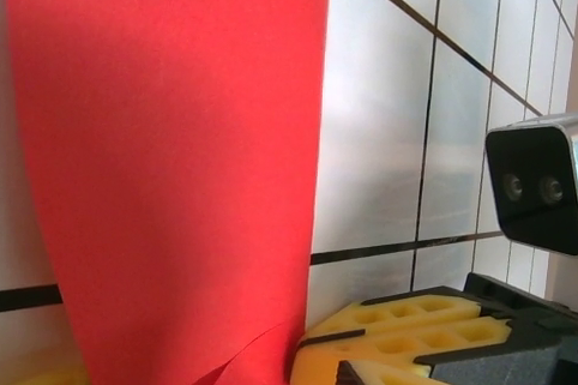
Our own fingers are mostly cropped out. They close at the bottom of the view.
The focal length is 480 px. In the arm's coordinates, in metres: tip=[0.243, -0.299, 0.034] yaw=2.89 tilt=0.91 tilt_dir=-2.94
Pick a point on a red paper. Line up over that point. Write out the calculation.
Red paper: at (169, 36)
Going straight down, the gripper lands at: (168, 354)
Error right in the image: about 0.003 m
Error up in the image: about 0.069 m
Image right, in the arm's axes = (cos(yaw), sin(yaw)) = (cos(2.89), sin(2.89)) = (-0.969, 0.249)
Image up, in the arm's axes = (-sin(yaw), cos(yaw)) = (-0.249, -0.969)
Move = error right * image right + error up * image up = 0.003 * (-0.969, 0.249) + 0.069 * (-0.249, -0.969) = (-0.020, -0.066) m
Target = tip + move = (0.243, -0.299) + (-0.020, -0.066) = (0.223, -0.365) m
Distance to move = sqrt((-0.020)^2 + (-0.066)^2) = 0.069 m
Lined up before moving (within 0.02 m)? 0.069 >= 0.02, so no
